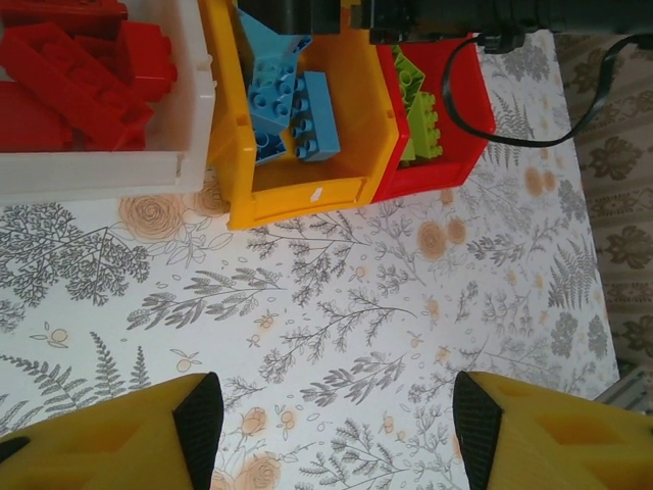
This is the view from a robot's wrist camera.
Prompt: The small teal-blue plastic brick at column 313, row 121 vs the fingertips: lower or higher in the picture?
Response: higher

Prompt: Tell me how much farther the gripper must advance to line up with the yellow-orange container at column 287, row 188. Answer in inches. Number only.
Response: 7.4

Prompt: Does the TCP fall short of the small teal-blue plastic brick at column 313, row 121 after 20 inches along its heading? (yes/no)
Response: no

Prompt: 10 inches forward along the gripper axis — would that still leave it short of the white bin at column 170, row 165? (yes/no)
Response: no

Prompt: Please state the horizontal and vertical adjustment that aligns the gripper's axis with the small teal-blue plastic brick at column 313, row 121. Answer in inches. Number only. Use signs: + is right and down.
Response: (-0.6, -1.0)

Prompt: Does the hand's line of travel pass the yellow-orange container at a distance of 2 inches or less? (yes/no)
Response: yes

